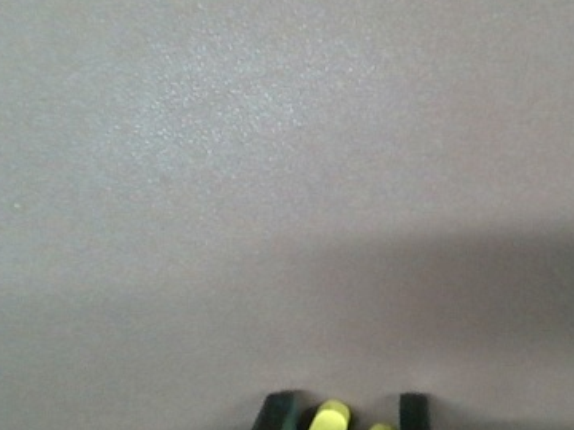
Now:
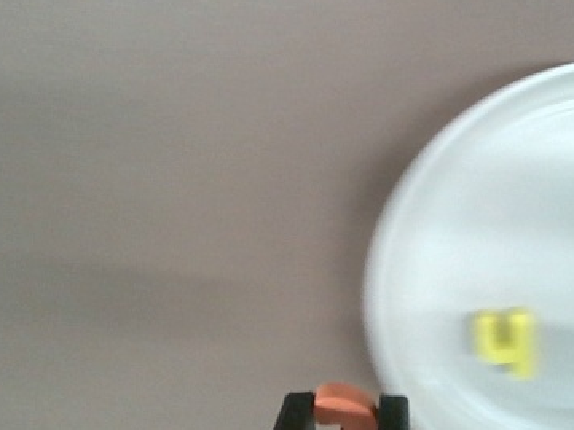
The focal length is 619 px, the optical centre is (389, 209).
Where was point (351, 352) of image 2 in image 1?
out of view
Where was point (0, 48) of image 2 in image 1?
[391, 299]
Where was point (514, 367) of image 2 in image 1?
out of view
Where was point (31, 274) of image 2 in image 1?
out of view
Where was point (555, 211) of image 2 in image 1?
out of view
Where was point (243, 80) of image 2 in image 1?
out of view
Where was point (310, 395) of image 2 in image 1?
on the gripper
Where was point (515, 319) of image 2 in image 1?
out of view
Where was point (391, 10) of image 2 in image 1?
out of view
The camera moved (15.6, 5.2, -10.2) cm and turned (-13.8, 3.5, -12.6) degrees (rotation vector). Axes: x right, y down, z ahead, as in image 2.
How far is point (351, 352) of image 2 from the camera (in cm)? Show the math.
In image 1: out of view, so can't triangulate
Depth ~ 29.2 cm
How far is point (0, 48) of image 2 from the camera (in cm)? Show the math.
In image 1: (391, 299)
Lens distortion: small
Corrected for the turn = (391, 299) rotated by (13.8, -3.5, 12.6) degrees = (350, 144)
Disparity in x = 350 - 0 = 350 px
Pixels from centre = 350 - 389 = -39 px
Depth = (focal length * move right - pixels from centre * move ahead) / disparity = (619 * 15.6 - (-39) * (-10.2)) / 350 = (9656.4 - 397.8) / 350 = 9258.6 / 350 = 26.5 cm
